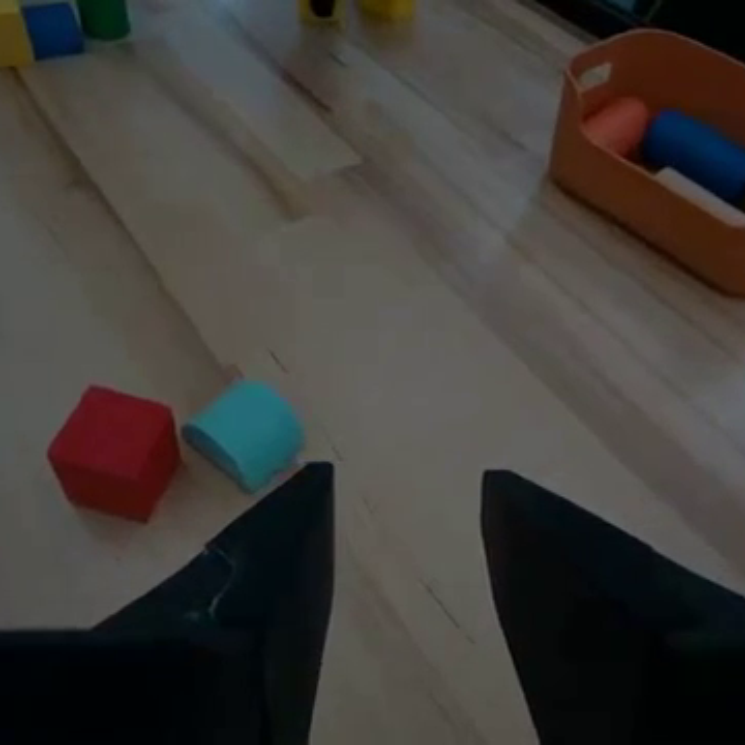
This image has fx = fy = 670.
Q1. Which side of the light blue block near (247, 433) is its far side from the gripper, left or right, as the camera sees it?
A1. Left

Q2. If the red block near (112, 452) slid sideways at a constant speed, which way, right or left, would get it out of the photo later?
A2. Right

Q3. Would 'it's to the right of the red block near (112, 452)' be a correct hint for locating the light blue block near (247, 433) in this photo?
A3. Yes

